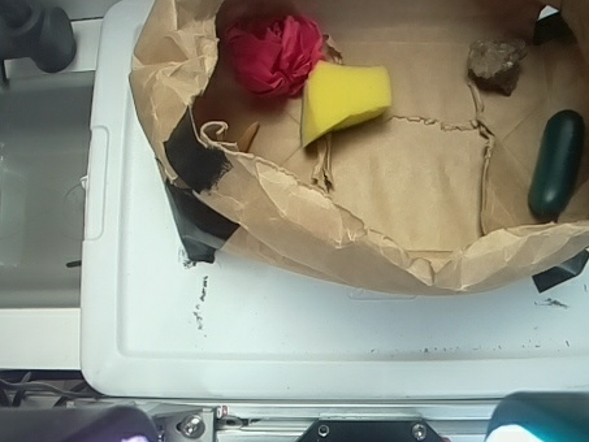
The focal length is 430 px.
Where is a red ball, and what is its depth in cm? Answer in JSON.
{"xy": [276, 52], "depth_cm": 25.6}
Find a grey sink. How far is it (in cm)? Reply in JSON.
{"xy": [7, 224], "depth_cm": 32.2}
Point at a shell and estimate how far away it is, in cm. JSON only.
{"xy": [250, 131], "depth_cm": 29.0}
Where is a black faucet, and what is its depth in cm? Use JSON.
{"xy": [46, 40], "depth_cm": 29.4}
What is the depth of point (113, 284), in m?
0.292
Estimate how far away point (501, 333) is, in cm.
28.1
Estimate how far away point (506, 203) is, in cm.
28.1
